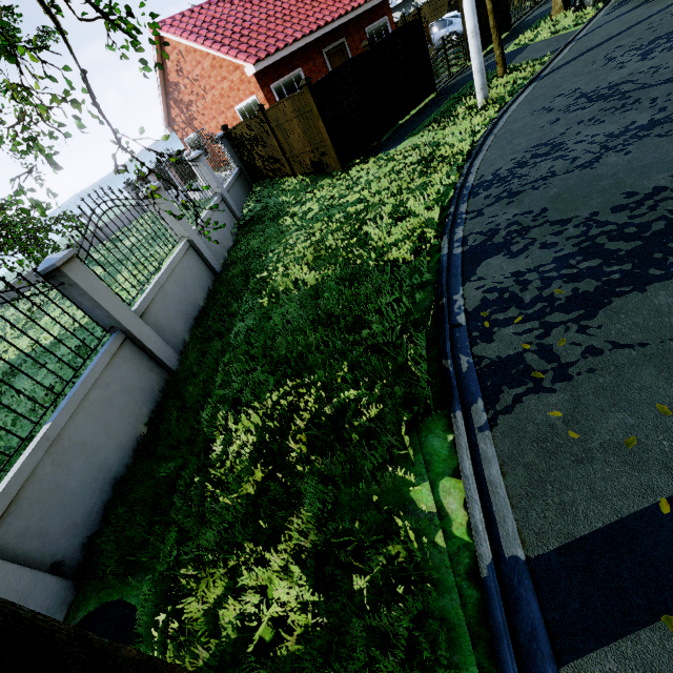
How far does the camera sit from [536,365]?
332 centimetres

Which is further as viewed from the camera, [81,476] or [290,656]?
[81,476]

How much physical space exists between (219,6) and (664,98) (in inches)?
748

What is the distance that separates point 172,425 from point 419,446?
12.5 ft

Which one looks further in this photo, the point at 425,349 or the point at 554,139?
the point at 554,139

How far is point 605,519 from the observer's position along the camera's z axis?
2.29 m

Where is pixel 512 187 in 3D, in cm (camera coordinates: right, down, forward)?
(310, -262, 593)

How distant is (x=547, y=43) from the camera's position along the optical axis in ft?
38.5

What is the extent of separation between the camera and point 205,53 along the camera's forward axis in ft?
48.1

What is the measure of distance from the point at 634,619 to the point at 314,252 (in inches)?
266

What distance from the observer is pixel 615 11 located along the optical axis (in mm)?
11117

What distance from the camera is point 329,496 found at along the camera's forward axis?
3264mm

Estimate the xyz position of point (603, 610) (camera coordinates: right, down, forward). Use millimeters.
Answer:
(1598, 1642, 2018)

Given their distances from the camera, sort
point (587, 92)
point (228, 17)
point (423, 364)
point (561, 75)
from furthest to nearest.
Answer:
1. point (228, 17)
2. point (561, 75)
3. point (587, 92)
4. point (423, 364)

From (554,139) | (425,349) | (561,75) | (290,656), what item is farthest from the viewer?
(561,75)

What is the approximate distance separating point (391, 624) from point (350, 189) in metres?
9.50

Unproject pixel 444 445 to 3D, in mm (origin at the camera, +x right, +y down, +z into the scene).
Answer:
(1021, 1031, 3188)

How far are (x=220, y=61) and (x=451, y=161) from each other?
12.7 metres

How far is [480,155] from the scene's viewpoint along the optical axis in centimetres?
760

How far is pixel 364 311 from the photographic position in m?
5.10

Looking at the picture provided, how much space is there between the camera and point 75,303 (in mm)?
5109

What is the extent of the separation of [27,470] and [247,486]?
2572 millimetres

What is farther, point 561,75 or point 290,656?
point 561,75
